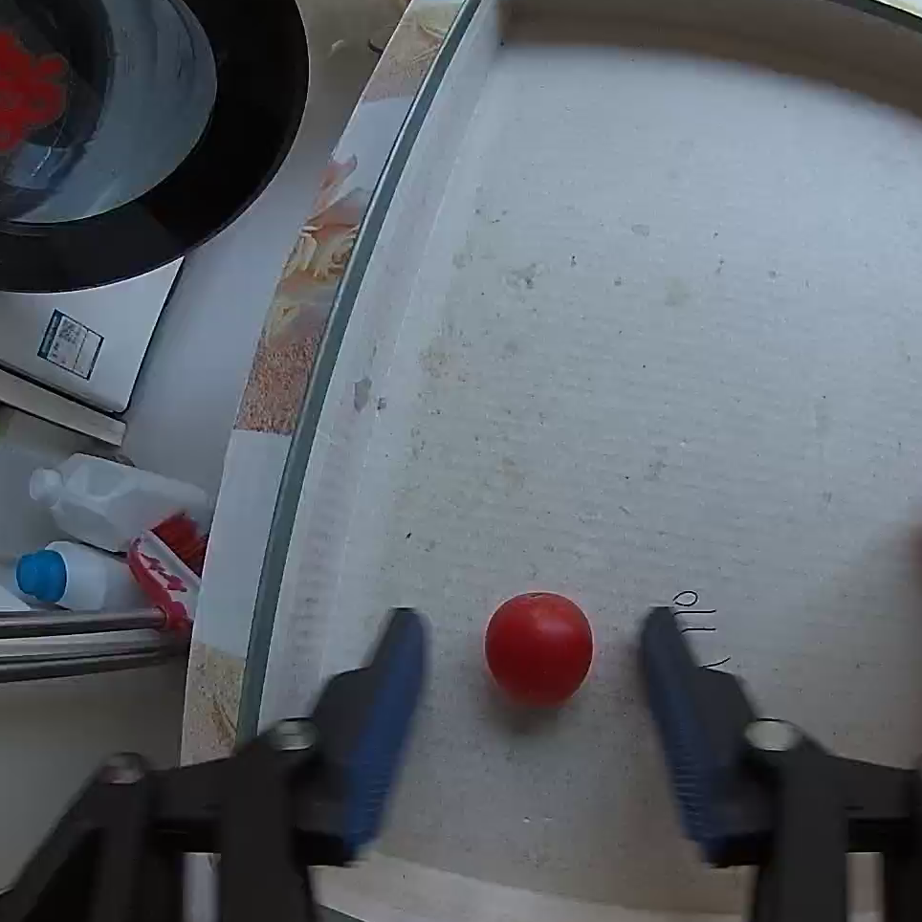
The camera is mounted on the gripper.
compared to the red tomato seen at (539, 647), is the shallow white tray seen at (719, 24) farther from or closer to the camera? Farther
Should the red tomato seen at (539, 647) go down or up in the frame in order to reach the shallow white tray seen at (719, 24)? Up
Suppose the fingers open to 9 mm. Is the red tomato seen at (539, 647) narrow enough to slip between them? No
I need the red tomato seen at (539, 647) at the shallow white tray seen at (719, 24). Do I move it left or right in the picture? Right
